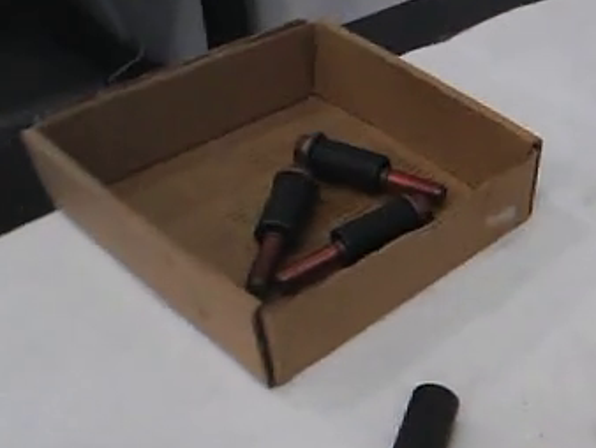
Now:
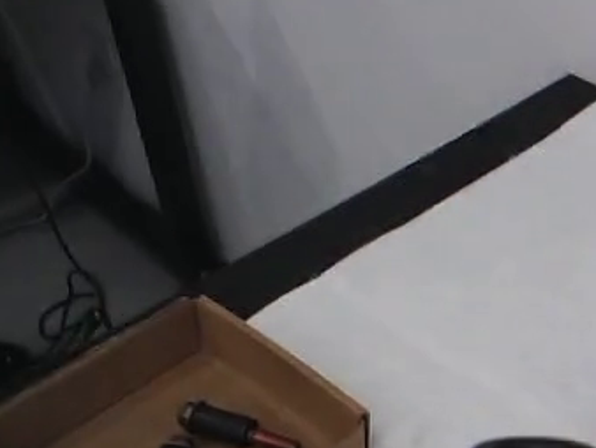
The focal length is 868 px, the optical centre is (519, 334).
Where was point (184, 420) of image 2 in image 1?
[301, 154]
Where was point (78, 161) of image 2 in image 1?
[131, 54]
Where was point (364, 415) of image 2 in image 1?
[536, 144]
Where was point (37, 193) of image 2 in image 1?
[82, 91]
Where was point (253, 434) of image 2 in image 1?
[387, 175]
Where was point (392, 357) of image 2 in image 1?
[545, 118]
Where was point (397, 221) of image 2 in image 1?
out of view
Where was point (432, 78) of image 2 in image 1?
out of view
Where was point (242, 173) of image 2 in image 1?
hidden
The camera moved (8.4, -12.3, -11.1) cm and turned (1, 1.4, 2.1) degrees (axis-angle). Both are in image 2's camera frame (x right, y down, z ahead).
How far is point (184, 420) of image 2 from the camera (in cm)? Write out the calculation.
Match in image 1: (301, 154)
Lens distortion: small
With the camera's turn undone = (301, 154) rotated by (-1, -1.4, -2.1) degrees = (273, 177)
Shift in y = 177 − 420 = -243 px
Pixels from centre = 177 − 334 = -157 px
Depth = (focal length × move down − pixels from centre × move ahead) / shift = (868 × (-12.3) − (-157) × (-11.1)) / (-243) = (-10676.4 − 1742.7) / (-243) = -12419.1 / (-243) = 51.1 cm
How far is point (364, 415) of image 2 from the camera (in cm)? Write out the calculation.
Match in image 1: (536, 144)
Lens distortion: small
With the camera's turn undone = (536, 144) rotated by (-1, -1.4, -2.1) degrees = (508, 160)
Shift in y = 160 − 415 = -255 px
Pixels from centre = 160 − 334 = -174 px
Depth = (focal length × move down − pixels from centre × move ahead) / shift = (868 × (-12.3) − (-174) × (-11.1)) / (-255) = (-10676.4 − 1931.4) / (-255) = -12607.8 / (-255) = 49.4 cm
